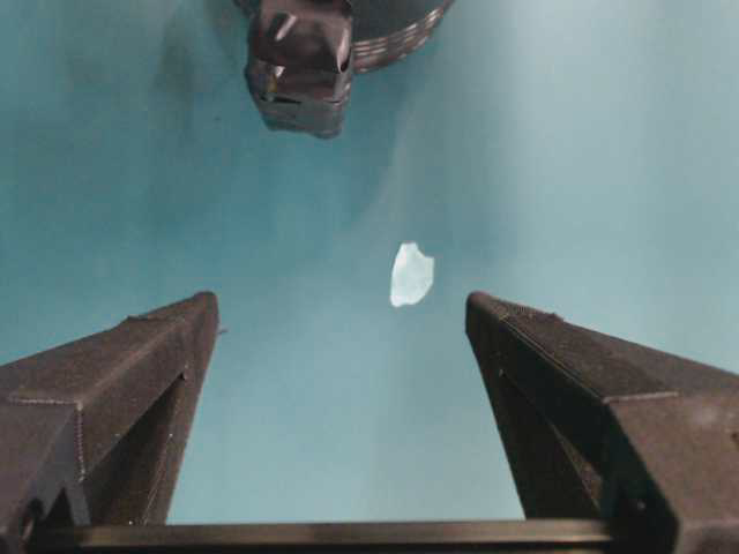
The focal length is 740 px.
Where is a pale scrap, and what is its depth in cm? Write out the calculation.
Pixel: (412, 276)
Edges: (409, 305), (416, 242)
Apparent size = sqrt((416 - 409)**2 + (305 - 242)**2) = 63 px
True size ~ 1.8 cm
Distance = focal length * true size / apparent size = 740 * 1.8 / 63 = 21.1 cm
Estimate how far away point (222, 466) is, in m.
0.208
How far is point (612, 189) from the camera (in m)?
0.214
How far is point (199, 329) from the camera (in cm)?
14.7
